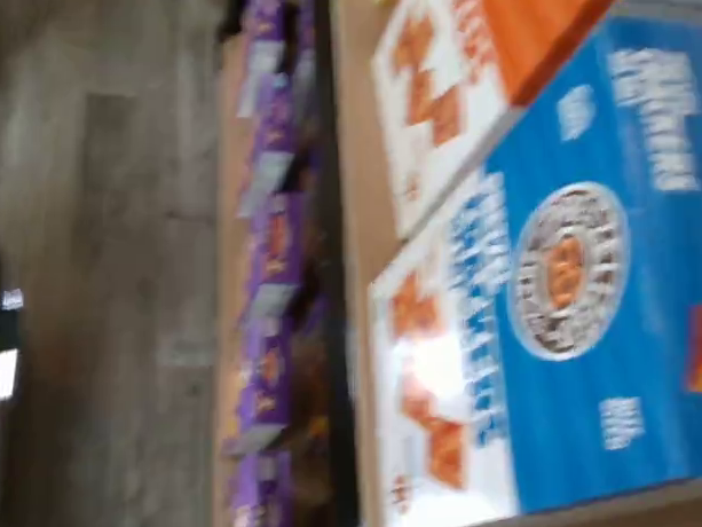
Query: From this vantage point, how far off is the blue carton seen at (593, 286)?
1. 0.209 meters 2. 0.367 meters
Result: 1.
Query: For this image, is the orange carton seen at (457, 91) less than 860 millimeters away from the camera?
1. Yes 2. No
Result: 1.
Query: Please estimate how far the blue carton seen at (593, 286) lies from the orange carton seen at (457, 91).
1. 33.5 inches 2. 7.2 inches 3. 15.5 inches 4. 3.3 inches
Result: 2.
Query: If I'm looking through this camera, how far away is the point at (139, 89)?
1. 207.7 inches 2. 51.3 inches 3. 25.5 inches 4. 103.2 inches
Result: 2.
